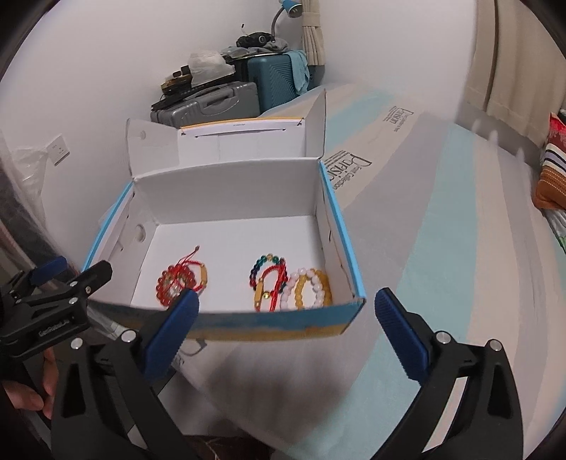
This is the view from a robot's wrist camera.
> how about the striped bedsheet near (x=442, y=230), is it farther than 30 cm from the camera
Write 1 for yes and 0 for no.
1
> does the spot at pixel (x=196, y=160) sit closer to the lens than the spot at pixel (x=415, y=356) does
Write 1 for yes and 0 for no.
0
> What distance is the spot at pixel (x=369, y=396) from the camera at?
The z-distance from the camera to the spot at pixel (x=369, y=396) is 19.9 cm.
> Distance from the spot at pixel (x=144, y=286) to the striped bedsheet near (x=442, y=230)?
The striped bedsheet near (x=442, y=230) and the spot at pixel (x=144, y=286) sit about 57.6 cm from each other.
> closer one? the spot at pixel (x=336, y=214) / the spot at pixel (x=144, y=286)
Comparing the spot at pixel (x=336, y=214) and the spot at pixel (x=144, y=286), the smaller distance from the camera belongs to the spot at pixel (x=336, y=214).
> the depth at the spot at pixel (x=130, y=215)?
The camera sees the spot at pixel (x=130, y=215) at a depth of 30.6 cm.
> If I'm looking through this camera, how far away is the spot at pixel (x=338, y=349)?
The spot at pixel (x=338, y=349) sits 24.6 cm from the camera.
